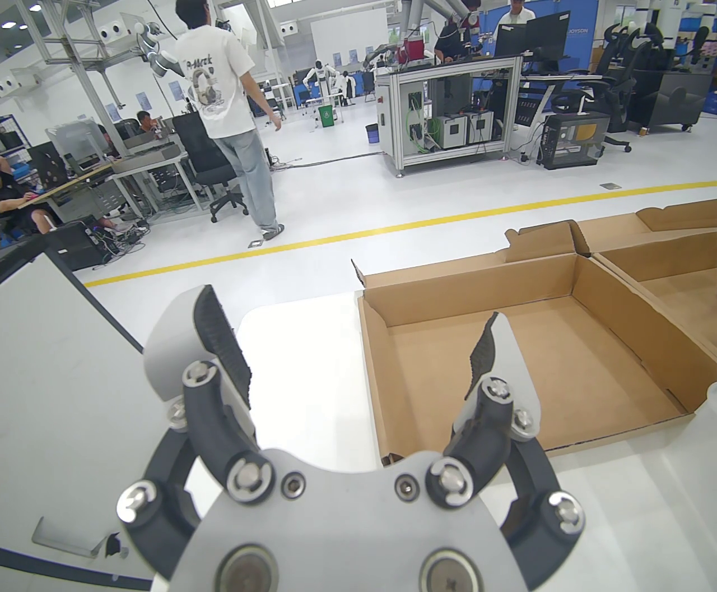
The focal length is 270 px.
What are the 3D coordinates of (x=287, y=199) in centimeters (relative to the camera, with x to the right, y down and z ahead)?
(-67.4, -109.9, 293.6)

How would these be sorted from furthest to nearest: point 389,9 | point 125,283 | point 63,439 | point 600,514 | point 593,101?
point 389,9 > point 593,101 > point 125,283 > point 63,439 > point 600,514

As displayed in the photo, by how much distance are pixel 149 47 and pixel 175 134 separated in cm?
88.5

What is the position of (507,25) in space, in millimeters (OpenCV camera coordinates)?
(1597, -2754, 2432)

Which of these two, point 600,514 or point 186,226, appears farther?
point 186,226

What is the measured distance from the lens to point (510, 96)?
2.438m

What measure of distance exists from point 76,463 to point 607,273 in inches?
31.94

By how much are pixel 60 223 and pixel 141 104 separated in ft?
7.333

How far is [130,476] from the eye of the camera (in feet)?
1.487

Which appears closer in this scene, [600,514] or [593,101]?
[600,514]

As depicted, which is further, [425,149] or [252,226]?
[425,149]

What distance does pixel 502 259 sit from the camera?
0.570 meters

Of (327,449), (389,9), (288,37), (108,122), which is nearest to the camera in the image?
(327,449)

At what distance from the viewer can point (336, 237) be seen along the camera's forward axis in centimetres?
215.5

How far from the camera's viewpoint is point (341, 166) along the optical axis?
3476 mm

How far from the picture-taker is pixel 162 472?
72 mm

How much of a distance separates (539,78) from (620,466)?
3199 millimetres

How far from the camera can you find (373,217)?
228.8 centimetres

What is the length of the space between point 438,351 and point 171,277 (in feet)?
7.743

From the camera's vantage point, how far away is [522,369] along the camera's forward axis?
90 millimetres

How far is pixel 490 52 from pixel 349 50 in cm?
417.2

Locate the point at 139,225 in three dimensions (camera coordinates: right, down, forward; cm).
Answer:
(-262.0, -92.6, 324.2)

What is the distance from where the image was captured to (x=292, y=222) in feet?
8.192
